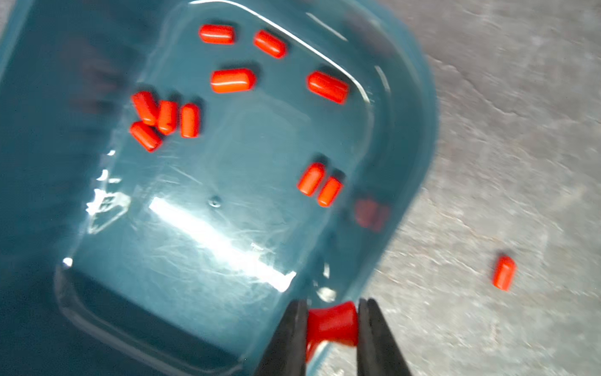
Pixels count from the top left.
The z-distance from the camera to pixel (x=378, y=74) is 15.7cm.
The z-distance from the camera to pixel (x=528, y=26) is 15.1cm.
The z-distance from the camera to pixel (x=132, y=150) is 18.3cm.
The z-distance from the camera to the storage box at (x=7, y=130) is 13.5cm.
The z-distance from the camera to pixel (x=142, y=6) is 15.4cm.
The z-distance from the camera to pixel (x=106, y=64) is 15.7cm.
